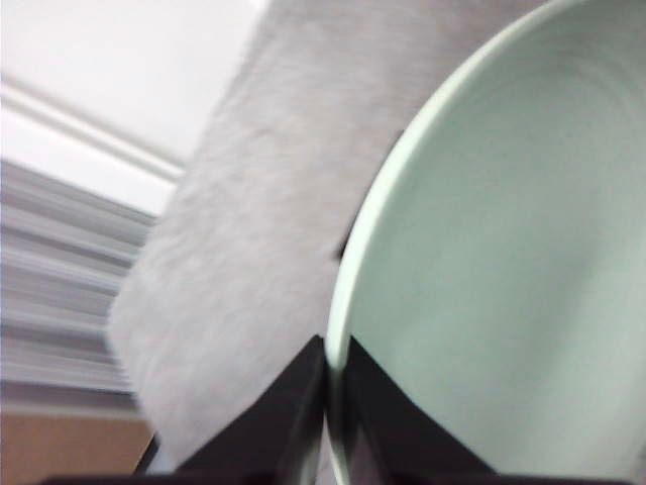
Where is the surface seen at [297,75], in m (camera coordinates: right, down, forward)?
(-0.045, -0.221, 0.608)

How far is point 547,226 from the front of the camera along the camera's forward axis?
145mm

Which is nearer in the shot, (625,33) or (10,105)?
(625,33)

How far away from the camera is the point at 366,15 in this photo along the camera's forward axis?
551 mm

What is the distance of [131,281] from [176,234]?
12.1 cm

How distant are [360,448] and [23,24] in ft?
4.419

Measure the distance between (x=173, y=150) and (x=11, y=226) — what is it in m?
0.478

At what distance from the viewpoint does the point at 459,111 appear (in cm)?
10.7

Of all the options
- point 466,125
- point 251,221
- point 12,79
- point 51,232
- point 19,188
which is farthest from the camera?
point 51,232

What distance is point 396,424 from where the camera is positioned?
7.8 centimetres

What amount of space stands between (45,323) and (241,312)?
1141 millimetres

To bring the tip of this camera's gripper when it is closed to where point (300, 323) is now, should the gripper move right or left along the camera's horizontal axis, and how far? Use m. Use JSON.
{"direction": "left", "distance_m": 0.033}

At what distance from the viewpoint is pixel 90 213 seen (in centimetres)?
133.3

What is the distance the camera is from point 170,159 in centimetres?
140.8

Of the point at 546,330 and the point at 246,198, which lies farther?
the point at 246,198

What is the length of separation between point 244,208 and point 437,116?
516 mm

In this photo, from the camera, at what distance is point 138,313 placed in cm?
68.7

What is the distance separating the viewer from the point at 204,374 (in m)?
0.550

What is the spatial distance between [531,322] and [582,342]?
0.030m

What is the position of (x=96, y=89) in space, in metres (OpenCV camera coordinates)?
(-0.624, -0.403, 1.216)

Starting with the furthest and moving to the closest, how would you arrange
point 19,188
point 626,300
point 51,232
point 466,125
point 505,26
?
point 51,232 > point 19,188 > point 505,26 > point 626,300 > point 466,125

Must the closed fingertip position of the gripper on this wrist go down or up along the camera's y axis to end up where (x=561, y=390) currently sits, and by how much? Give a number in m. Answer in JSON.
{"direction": "down", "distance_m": 0.024}

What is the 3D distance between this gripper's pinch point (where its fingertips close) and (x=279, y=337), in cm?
37.7

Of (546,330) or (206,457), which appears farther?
(546,330)

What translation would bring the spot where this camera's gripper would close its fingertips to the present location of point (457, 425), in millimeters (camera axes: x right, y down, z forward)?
(38, 27, 18)

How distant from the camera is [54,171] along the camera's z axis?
1242 mm

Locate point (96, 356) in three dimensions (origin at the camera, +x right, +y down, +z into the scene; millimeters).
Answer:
(-778, 381, 1517)
